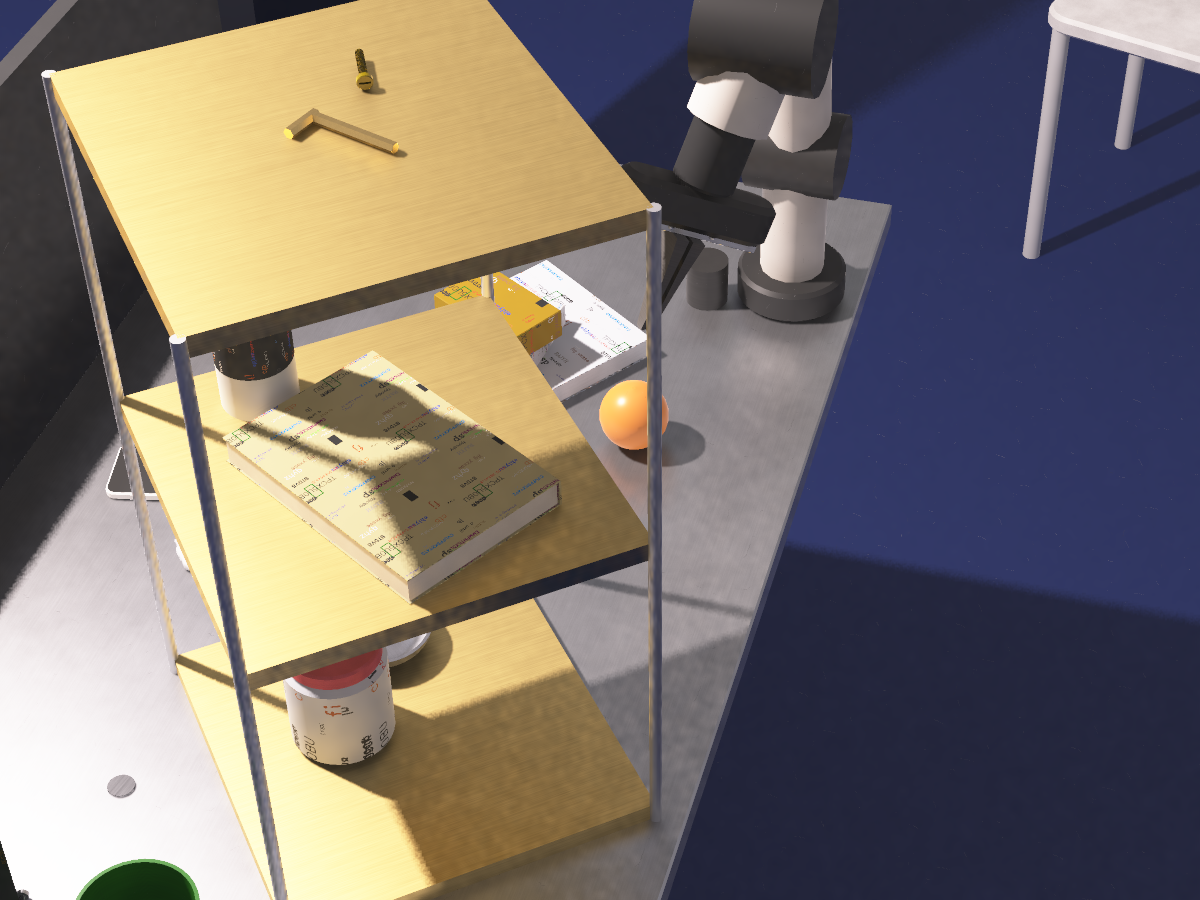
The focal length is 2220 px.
Of the bolt seen at (363, 75) and the coin seen at (121, 786), nearest the camera position is the bolt.
Of point (361, 51) and point (390, 312), nearest the camera position is point (361, 51).
Of the hex key seen at (340, 129) and the cylinder seen at (708, 280), nearest the camera position is the hex key.
Of point (884, 276) and point (246, 195), nearest the camera position is point (246, 195).
